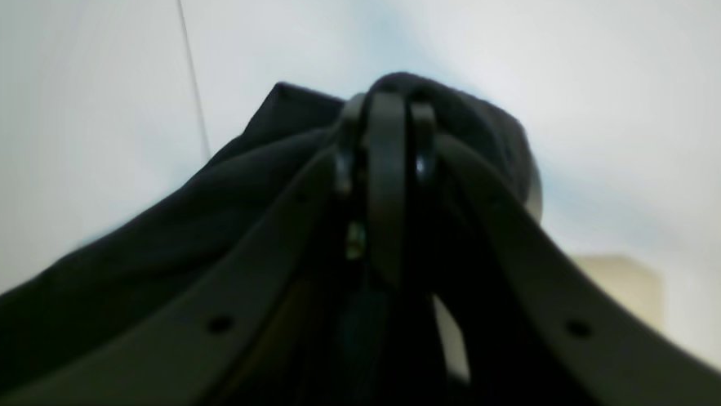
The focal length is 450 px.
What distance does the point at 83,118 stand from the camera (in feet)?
0.778

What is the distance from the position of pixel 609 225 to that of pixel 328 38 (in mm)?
138

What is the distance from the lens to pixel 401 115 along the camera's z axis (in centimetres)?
10.0

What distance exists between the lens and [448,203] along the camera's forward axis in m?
0.089

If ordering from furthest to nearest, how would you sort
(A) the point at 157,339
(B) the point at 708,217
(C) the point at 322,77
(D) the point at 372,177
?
1. (C) the point at 322,77
2. (B) the point at 708,217
3. (D) the point at 372,177
4. (A) the point at 157,339

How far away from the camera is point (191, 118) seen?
21.7 centimetres

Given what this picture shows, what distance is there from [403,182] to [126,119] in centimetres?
18.8

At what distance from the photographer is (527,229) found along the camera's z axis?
7.6cm

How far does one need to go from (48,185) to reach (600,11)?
0.893 ft

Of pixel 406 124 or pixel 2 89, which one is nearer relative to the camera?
pixel 406 124

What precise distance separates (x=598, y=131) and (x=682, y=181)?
3.4cm

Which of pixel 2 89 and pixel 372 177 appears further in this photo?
pixel 2 89

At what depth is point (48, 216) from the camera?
0.241m

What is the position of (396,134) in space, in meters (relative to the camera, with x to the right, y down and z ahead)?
(0.008, -0.015, 0.095)

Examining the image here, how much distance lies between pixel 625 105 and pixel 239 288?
154 millimetres

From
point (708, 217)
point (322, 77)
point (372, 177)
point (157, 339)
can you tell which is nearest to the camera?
point (157, 339)

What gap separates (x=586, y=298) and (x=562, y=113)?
121 millimetres

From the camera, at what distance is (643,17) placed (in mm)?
155

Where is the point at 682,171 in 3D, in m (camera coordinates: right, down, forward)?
(0.115, -0.011, 0.150)

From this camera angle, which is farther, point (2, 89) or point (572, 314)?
point (2, 89)

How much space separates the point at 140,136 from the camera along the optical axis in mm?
225

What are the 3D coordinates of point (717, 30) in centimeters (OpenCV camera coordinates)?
(12.9, -6.2, 14.7)

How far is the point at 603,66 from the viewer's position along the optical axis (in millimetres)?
159
